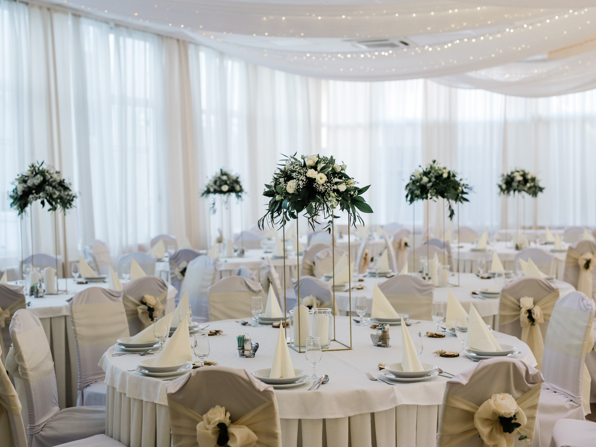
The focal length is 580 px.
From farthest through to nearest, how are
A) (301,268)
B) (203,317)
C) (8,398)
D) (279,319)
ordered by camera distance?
(301,268) → (203,317) → (279,319) → (8,398)

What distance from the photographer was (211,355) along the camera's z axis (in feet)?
9.94

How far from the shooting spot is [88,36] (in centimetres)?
854

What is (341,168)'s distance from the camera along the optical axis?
2865 millimetres

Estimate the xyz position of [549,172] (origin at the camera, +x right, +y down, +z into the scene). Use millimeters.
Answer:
(5290, -1062, 12272)

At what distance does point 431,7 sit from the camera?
4.19 m

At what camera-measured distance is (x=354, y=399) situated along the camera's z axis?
2.40 meters

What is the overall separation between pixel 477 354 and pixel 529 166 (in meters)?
10.4

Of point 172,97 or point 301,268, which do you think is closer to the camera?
point 301,268

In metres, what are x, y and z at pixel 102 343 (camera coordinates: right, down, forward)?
(-1.27, 0.78, 3.79)

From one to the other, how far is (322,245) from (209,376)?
563 centimetres

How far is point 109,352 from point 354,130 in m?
10.8

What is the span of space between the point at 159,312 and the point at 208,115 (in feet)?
21.7

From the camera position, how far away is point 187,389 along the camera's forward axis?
82.6 inches

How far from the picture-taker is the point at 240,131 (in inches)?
441

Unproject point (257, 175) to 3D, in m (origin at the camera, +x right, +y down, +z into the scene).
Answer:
(-0.80, -0.95, 11.54)

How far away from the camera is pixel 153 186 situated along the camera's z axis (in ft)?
31.8

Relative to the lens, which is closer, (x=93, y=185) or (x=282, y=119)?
(x=93, y=185)

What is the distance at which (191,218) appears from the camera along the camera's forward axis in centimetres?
1031

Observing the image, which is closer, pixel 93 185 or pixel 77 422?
pixel 77 422

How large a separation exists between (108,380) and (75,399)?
1.89 m

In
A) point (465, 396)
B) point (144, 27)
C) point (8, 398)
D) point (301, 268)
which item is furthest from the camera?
point (144, 27)

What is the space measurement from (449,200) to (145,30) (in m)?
6.11
